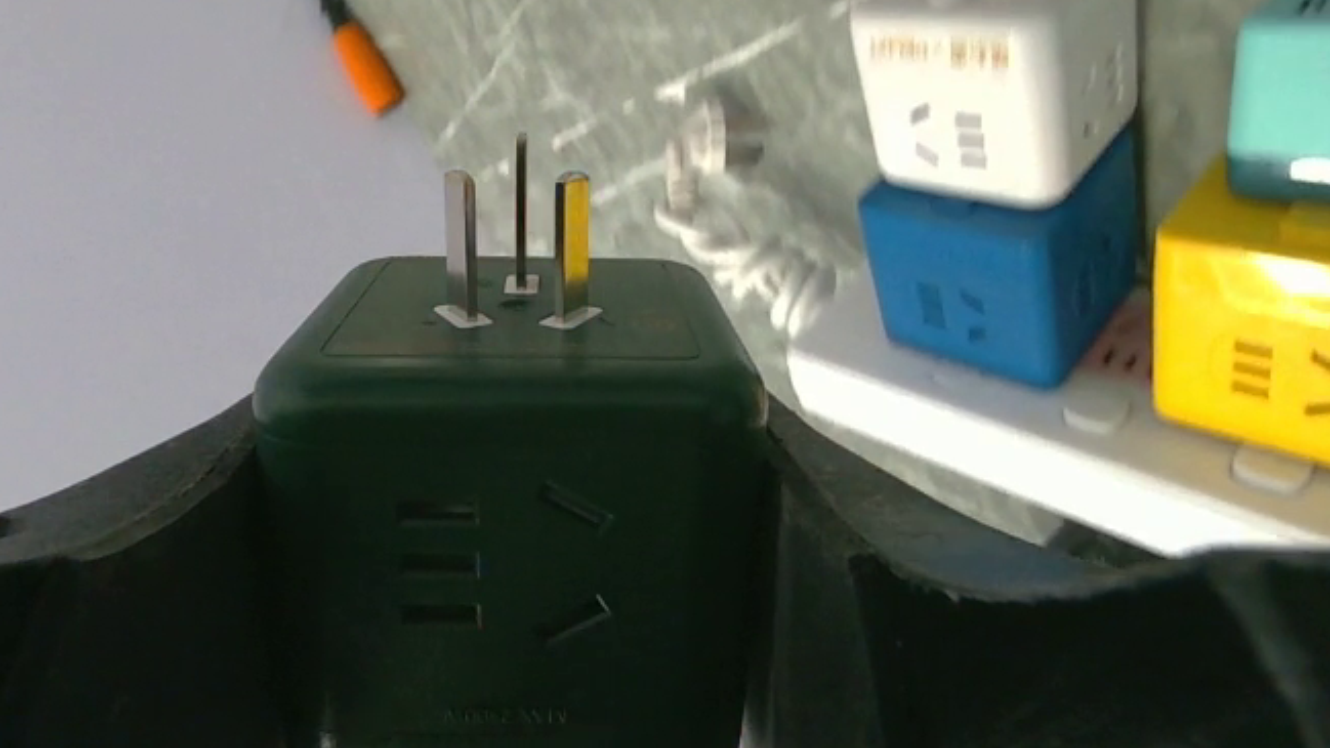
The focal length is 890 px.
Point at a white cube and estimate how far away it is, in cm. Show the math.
Location: (996, 39)
Opposite edges: (858, 69), (1135, 62)
Size in pixels = sqrt((1135 - 858)^2 + (69 - 62)^2) = 277 px
Real size: about 7.4 cm
Depth = focal length * real size / size in pixels = 890 * 7.4 / 277 = 23.8 cm
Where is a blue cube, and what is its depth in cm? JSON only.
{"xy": [1003, 283], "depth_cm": 25.0}
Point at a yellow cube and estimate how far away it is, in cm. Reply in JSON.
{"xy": [1298, 283], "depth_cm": 19.5}
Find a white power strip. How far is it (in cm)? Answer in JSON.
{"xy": [1183, 490], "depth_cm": 22.5}
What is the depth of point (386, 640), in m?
0.101
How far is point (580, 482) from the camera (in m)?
0.097
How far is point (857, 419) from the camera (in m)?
0.311
